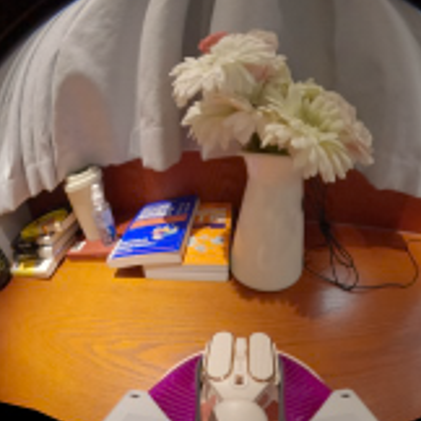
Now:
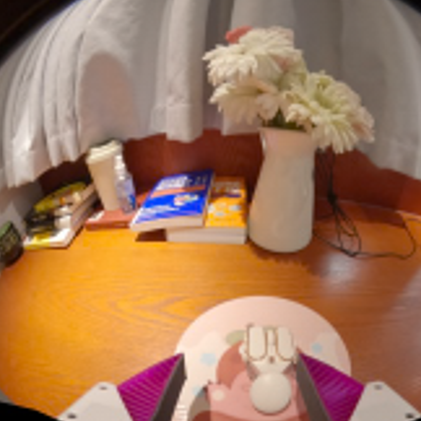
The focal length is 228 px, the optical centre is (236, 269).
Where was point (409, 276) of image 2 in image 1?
[410, 309]
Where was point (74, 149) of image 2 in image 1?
[50, 178]
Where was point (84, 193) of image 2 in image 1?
[65, 222]
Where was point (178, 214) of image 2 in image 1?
[154, 250]
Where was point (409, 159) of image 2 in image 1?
[411, 177]
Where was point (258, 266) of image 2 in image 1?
[241, 307]
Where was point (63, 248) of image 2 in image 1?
[46, 279]
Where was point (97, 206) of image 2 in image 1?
[79, 235]
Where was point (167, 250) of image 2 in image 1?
[145, 288]
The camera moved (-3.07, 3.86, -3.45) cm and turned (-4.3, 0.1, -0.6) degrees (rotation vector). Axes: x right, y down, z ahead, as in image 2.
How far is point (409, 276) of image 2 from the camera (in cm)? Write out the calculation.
Same point in image 1: (410, 309)
Lens distortion: too large to triangulate
Depth by eye ≈ 37.2 cm
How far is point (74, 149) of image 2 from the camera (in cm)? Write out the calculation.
Same point in image 1: (50, 178)
Lens distortion: too large to triangulate
Depth by eye ≈ 30.9 cm
